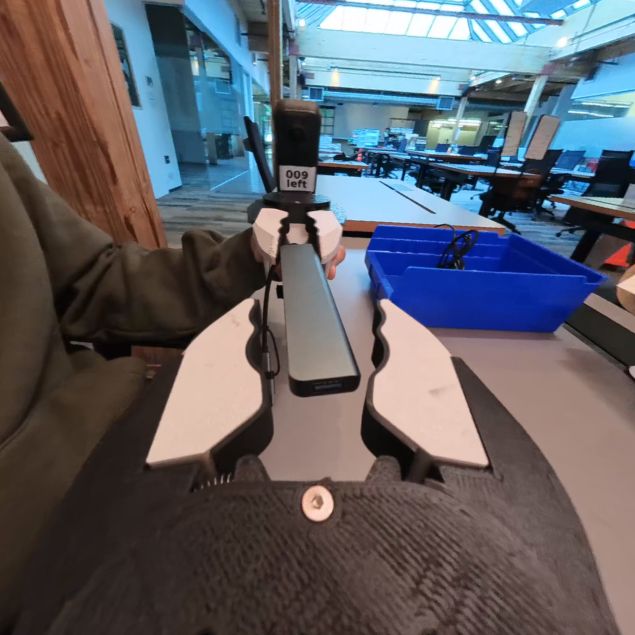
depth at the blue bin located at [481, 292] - 37.3 centimeters.
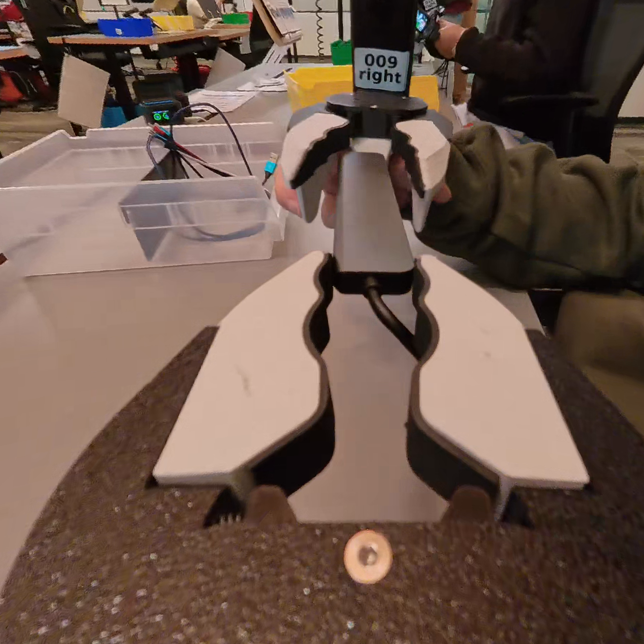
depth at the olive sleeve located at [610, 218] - 31.2 centimeters.
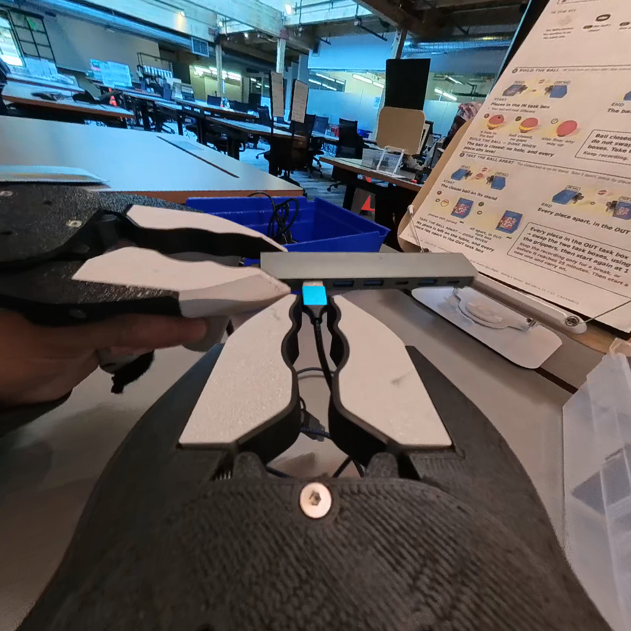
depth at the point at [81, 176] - 57.3 centimeters.
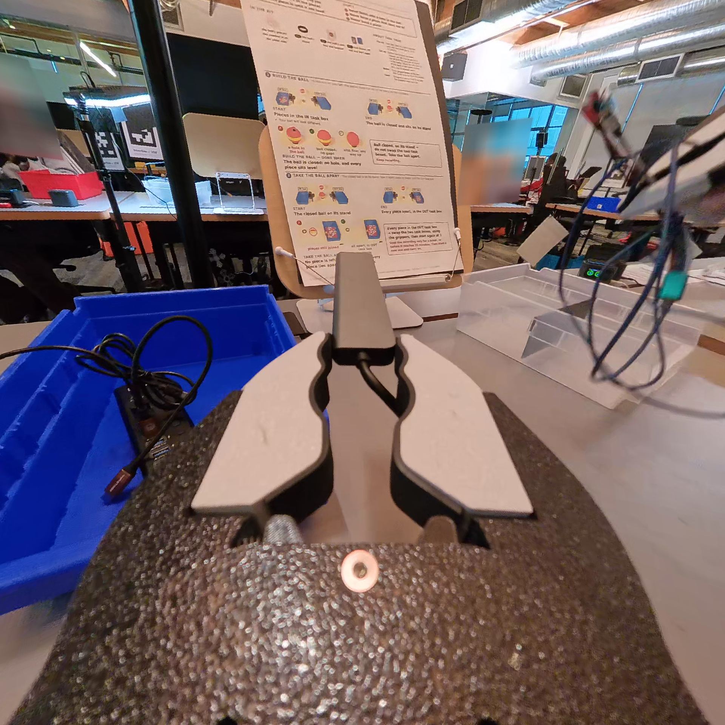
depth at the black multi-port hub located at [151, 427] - 27.8 centimeters.
